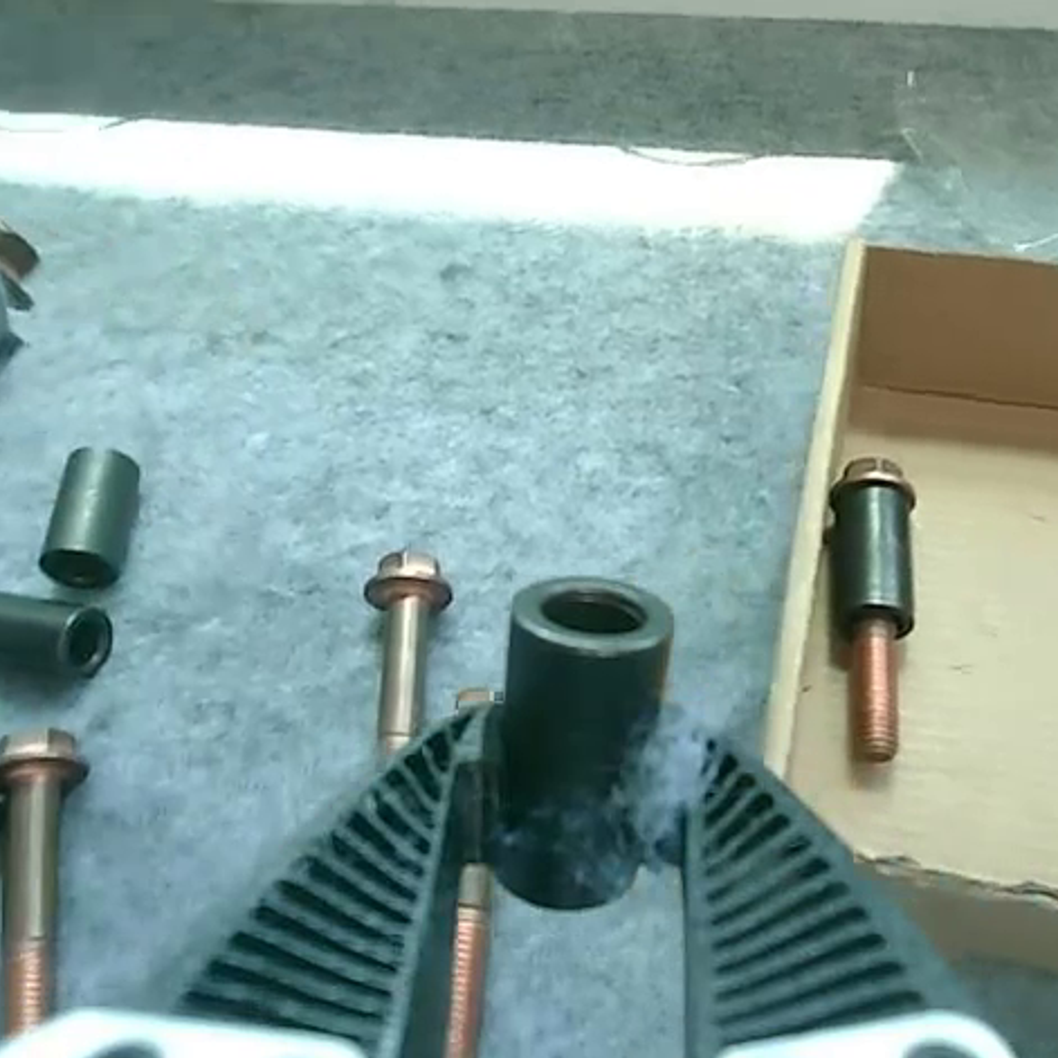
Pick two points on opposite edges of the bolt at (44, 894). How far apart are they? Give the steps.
Real size ≈ 5.5 cm
Opposite edges: (34, 732), (52, 1007)
Size in the image = sqrt((52 - 34)^2 + (1007 - 732)^2) = 276 px
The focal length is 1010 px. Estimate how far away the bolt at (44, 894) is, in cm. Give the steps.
Depth = focal length * real size / size in the image = 1010 * 5.5 / 276 = 20.1 cm
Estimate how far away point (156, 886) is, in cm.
20.9
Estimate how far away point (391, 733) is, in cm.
21.9
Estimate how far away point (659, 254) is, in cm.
32.8
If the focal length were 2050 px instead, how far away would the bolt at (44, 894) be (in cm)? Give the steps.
Depth = focal length * real size / size in the image = 2050 * 5.5 / 276 = 40.9 cm
